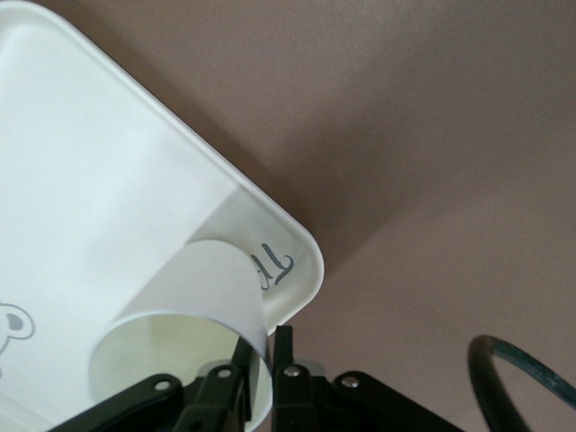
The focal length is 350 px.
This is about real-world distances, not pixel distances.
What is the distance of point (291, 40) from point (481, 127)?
0.106 metres

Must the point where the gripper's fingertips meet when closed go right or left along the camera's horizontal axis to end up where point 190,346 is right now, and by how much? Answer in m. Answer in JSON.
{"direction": "left", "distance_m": 0.042}

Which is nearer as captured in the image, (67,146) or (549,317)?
(67,146)

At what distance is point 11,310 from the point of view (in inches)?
9.49

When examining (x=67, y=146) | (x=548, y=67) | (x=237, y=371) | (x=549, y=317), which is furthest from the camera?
(x=549, y=317)

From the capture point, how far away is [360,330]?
0.232 metres

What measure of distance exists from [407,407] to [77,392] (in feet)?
0.915

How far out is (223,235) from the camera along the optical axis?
207mm

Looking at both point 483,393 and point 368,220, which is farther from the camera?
point 368,220

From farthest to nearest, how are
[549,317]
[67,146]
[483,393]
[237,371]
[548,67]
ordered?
[549,317] → [67,146] → [548,67] → [237,371] → [483,393]

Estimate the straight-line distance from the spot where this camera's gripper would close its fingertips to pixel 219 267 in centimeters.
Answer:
4.3

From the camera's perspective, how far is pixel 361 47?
168mm

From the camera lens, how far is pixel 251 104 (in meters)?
0.183

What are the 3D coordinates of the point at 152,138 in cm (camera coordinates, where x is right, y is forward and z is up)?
(-7.5, 18.8, 4.3)

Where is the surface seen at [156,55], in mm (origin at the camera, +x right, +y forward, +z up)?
(-69, 177, 83)

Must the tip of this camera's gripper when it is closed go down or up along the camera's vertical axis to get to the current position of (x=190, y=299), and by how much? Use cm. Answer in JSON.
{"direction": "up", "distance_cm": 2.8}

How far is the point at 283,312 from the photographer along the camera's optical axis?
22.0 centimetres

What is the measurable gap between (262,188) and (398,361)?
152mm

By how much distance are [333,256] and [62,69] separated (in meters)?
0.178

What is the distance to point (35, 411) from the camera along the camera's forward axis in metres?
0.283

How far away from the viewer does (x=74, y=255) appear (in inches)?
8.69

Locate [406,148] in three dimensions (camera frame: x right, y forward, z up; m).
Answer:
(0.062, 0.185, 0.036)

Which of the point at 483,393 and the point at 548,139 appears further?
the point at 548,139

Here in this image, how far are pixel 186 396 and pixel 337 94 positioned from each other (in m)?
0.149

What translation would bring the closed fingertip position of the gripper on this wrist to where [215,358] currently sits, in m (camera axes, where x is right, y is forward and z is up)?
(-0.029, 0.021, -0.016)

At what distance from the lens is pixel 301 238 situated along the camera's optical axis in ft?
0.661

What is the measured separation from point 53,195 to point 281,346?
0.547 ft
